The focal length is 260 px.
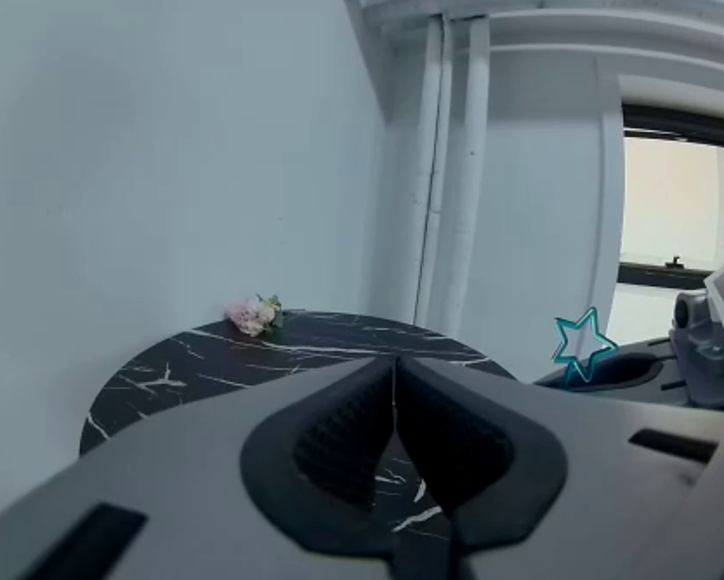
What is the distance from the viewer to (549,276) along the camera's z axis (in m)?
1.01

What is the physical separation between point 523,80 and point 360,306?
1444mm

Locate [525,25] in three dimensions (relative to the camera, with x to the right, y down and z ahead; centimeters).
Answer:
(78.7, -127.4, 71.9)

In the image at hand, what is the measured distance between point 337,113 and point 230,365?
96.9 centimetres

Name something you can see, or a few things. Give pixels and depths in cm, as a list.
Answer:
- star (580, 342): 98.7 cm

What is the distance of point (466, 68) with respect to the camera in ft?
2.71

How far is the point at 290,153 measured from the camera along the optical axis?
2.618 ft

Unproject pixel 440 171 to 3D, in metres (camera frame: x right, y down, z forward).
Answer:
(0.315, -0.479, 0.957)

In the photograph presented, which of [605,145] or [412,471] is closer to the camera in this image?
[412,471]

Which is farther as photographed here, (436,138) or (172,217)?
(436,138)

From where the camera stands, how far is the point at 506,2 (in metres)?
0.56

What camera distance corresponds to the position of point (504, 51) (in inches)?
33.40

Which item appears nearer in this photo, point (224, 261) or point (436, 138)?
point (224, 261)

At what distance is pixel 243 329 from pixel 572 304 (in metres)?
1.28

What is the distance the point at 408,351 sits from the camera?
708mm

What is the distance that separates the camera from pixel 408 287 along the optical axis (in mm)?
1127

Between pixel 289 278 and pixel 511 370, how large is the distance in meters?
1.11

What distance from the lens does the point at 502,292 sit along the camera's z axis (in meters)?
1.14
